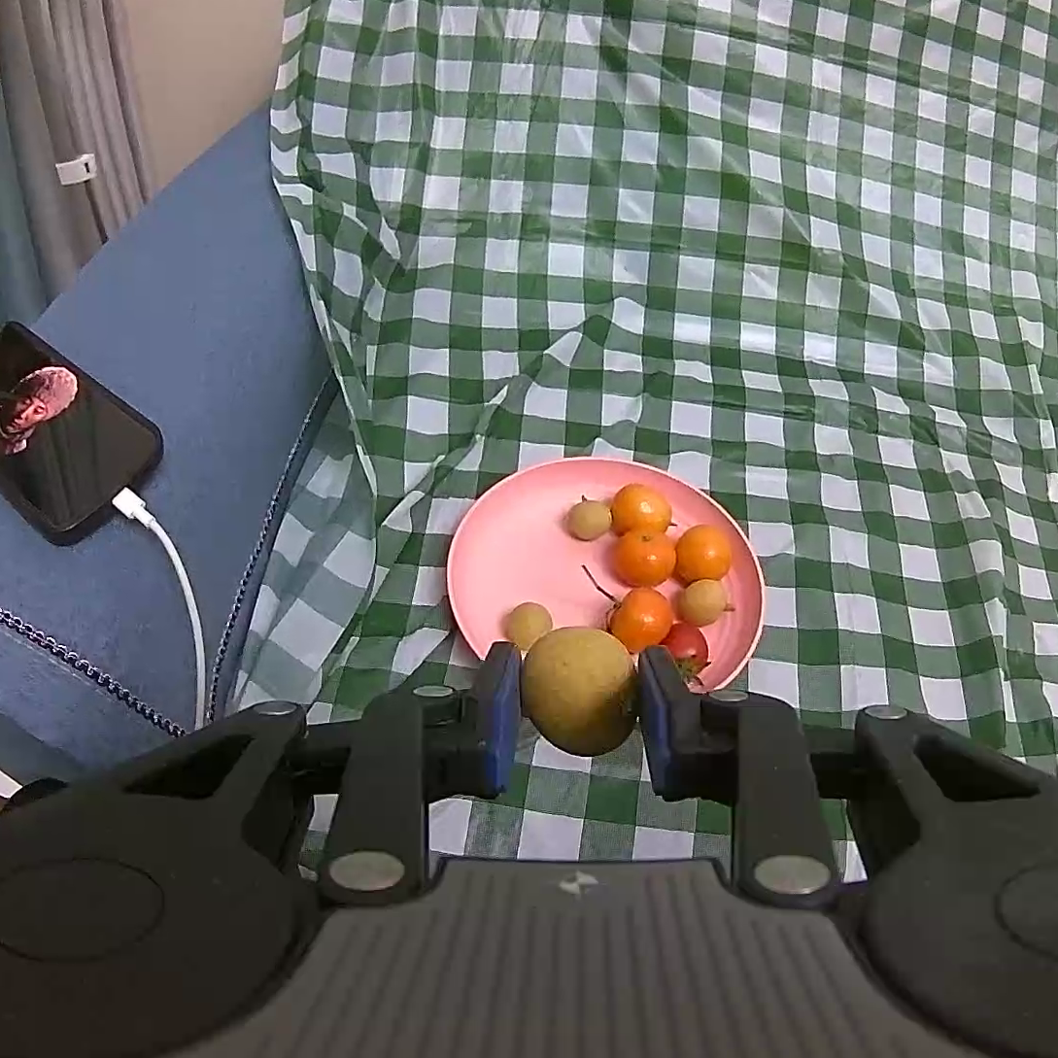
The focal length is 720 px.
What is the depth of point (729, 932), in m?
0.051
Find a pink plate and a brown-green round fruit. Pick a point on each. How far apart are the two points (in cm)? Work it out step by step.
Pink plate: pixel (513, 549), depth: about 46.6 cm
Brown-green round fruit: pixel (578, 671), depth: about 12.6 cm
Gap in the image plane: about 4.5 cm
Depth gap = 46.6 - 12.6 = 34.0 cm
Distance = sqrt(gap in the image plane^2 + depth gap^2) = sqrt(4.5^2 + 34.0^2) = 34.3 cm
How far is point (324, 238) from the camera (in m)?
0.492
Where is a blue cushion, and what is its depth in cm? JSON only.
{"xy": [54, 659], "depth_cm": 23.7}
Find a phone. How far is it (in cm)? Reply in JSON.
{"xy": [44, 430], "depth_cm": 28.0}
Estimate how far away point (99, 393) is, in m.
0.304
